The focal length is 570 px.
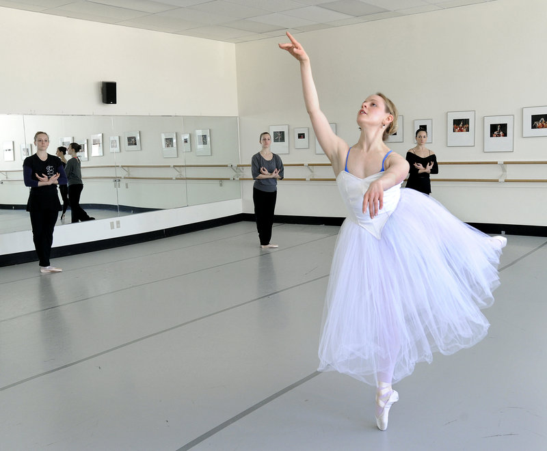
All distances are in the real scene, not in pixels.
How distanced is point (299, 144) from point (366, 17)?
99.9 inches

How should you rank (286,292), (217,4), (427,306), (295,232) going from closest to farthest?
(427,306)
(286,292)
(217,4)
(295,232)

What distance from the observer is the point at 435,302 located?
291cm

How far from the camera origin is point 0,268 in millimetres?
7457

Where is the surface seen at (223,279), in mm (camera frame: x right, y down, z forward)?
(-560, 606, 6438)

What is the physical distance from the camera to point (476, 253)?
125 inches

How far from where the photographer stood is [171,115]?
32.1 feet

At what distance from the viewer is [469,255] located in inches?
124

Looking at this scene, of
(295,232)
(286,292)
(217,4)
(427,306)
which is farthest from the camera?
(295,232)

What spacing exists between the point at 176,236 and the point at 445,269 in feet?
24.1

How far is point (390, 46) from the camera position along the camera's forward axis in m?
9.16

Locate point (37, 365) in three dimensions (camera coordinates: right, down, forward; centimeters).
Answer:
(-166, 98, 401)

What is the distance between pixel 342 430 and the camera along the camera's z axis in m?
2.93

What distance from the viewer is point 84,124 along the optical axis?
8.34 meters

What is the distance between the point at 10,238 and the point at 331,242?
4.47 meters

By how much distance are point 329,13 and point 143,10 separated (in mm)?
2747

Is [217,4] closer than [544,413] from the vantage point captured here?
No

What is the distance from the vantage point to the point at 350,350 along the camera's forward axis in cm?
286

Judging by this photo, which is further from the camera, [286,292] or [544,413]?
[286,292]

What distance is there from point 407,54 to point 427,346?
23.4ft

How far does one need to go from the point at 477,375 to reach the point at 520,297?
195 centimetres

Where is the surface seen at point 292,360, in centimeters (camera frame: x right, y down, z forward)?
(13, 93, 392)
